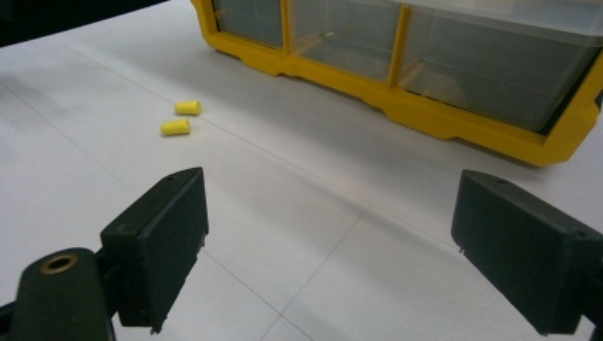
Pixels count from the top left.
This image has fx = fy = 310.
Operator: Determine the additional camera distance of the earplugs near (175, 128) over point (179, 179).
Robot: approx. 18.0 centimeters
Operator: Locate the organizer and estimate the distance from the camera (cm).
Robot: (427, 112), 25.2 centimeters
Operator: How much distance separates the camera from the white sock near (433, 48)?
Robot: no white sock in this image
